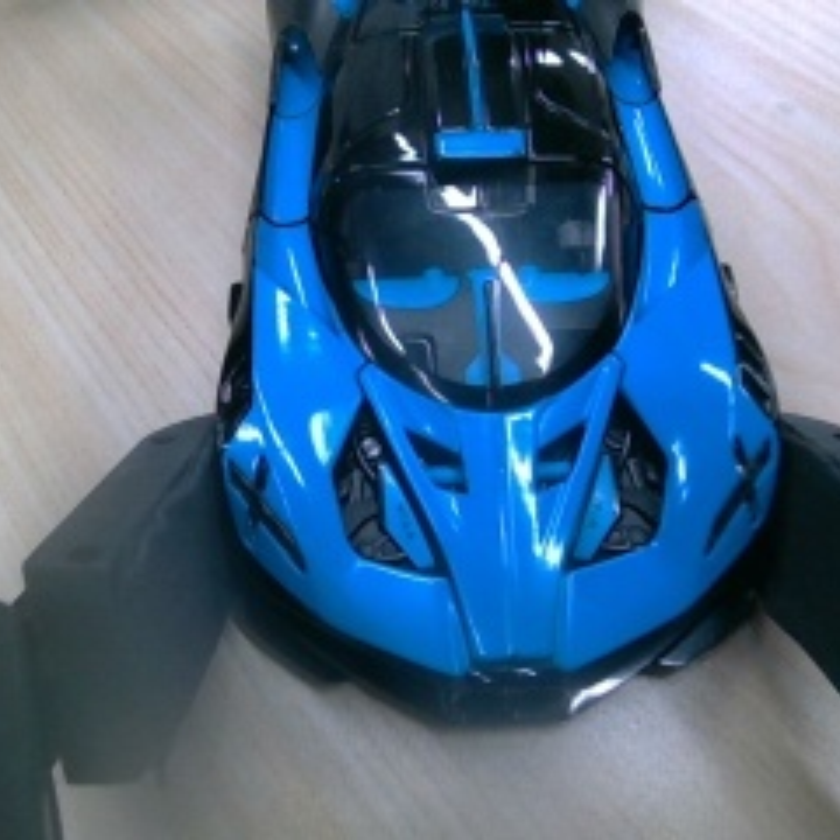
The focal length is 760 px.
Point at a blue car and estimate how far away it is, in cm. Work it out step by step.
Position in the image: (495, 400)
Endpoints: (225, 360), (761, 360)
Apparent size = 761 − 225 = 536 px
Real size ≈ 6.0 cm
Depth = focal length × real size ÷ apparent size = 760 × 6.0 ÷ 536 = 8.5 cm
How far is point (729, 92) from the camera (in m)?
0.153
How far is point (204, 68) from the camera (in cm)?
16.0
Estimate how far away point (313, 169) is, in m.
0.095
